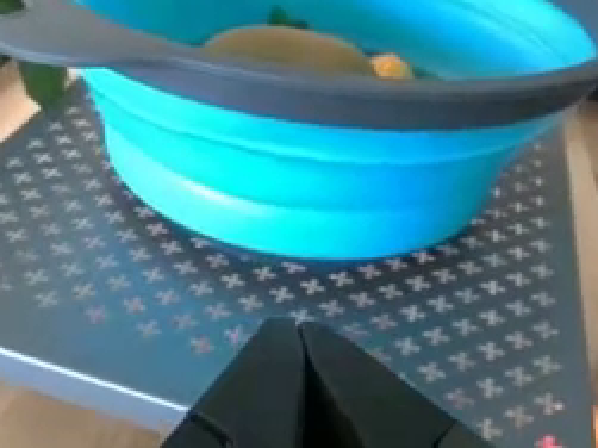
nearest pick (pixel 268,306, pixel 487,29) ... pixel 268,306
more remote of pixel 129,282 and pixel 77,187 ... pixel 77,187
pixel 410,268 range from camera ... 25.5 centimeters
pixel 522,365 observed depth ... 22.4 centimeters
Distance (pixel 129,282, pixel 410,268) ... 9.1 centimeters
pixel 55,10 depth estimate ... 18.9 centimeters
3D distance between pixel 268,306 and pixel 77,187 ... 8.5 centimeters
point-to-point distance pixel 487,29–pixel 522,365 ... 14.5 centimeters
